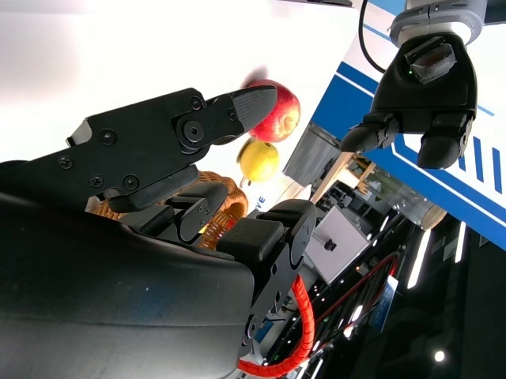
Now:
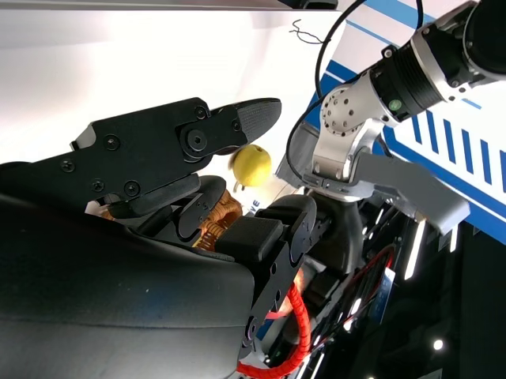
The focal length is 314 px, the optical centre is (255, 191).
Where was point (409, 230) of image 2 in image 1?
[414, 239]
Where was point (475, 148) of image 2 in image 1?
[486, 156]
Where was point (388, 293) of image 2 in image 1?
[390, 301]
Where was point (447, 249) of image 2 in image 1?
[452, 260]
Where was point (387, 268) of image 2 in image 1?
[390, 276]
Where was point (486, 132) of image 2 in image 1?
[499, 140]
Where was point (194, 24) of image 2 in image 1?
[208, 8]
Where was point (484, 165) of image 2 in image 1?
[494, 173]
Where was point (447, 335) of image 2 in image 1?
[449, 347]
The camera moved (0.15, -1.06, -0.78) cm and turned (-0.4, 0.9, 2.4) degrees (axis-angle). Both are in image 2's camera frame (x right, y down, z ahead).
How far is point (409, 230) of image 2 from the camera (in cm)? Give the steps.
Same point in image 1: (414, 239)
Lens distortion: small
With the camera's turn undone = (414, 239) rotated by (0.4, -0.9, -2.4) degrees = (410, 230)
Shift in x = 410 - 409 = 1 px, too small to triangulate
Estimated depth ~ 531.5 cm
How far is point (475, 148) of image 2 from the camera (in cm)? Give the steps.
Same point in image 1: (486, 156)
Lens distortion: small
With the camera's turn undone = (486, 156) rotated by (0.4, -0.9, -2.4) degrees = (477, 145)
Shift in y = 145 - 148 = -3 px, too small to triangulate
Estimated depth ~ 106.7 cm
